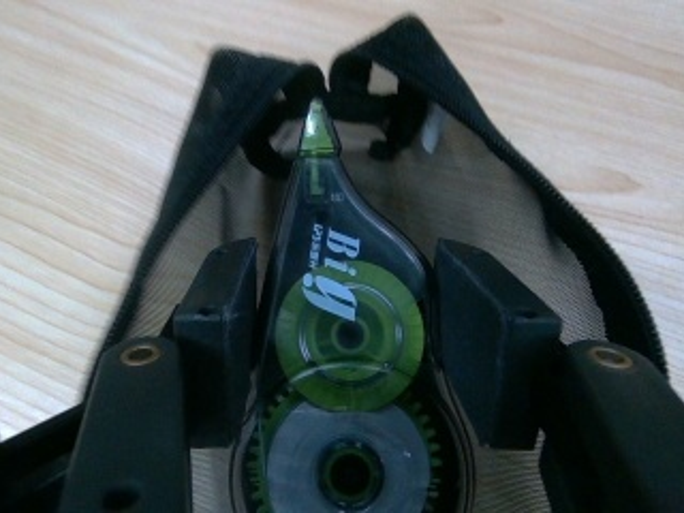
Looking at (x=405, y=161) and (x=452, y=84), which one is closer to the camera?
(x=452, y=84)

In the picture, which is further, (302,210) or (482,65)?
(482,65)

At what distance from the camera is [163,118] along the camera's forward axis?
0.635ft

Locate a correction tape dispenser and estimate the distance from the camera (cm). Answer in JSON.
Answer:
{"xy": [332, 251], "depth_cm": 8.8}

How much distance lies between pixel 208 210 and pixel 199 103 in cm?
6.1

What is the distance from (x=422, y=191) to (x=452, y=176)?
0.044ft

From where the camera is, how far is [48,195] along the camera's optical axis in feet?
0.590

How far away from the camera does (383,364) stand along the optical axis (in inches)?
3.19

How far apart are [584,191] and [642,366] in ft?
0.428

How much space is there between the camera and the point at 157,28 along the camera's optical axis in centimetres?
21.2

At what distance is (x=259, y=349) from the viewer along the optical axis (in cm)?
8.6

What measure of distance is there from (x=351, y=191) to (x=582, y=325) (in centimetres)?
11.1

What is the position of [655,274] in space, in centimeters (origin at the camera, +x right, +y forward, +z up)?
(10.8, 17.2, -0.6)

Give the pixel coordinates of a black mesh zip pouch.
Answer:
[533, 214]

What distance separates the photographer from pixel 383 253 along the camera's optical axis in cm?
9.1

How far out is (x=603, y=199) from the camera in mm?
182

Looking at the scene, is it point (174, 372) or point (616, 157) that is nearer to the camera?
point (174, 372)

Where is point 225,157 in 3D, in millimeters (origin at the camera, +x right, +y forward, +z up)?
(-29, 111, 24)

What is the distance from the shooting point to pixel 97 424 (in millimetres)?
52
